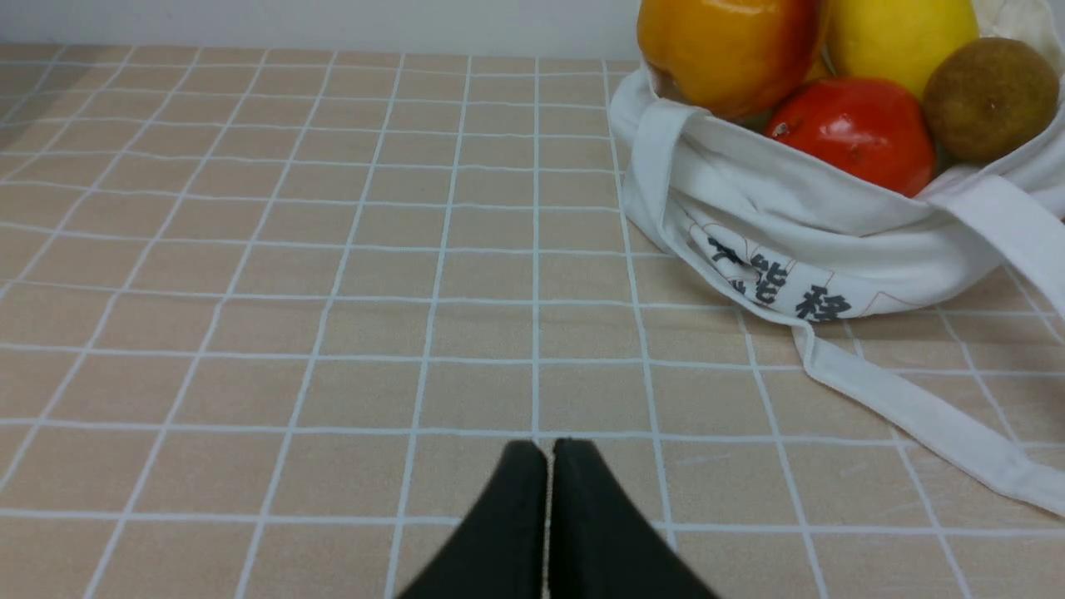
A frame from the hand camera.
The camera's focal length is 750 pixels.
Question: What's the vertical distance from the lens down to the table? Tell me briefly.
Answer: The camera is at 23.2 cm.

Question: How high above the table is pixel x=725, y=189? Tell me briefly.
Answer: It's 4.8 cm up.

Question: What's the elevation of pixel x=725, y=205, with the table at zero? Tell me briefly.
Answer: Its height is 4.5 cm.

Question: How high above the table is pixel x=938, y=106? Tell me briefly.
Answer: It's 9.2 cm up.

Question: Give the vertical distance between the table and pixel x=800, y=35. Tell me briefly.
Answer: It's 10.6 cm up.

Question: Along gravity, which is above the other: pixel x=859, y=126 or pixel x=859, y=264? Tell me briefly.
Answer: It's pixel x=859, y=126.

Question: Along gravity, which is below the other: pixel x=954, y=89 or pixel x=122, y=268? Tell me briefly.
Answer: It's pixel x=122, y=268.

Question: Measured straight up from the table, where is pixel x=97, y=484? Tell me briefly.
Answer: It's 0.0 cm up.

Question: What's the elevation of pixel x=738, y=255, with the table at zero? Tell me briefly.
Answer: It's 2.7 cm up.

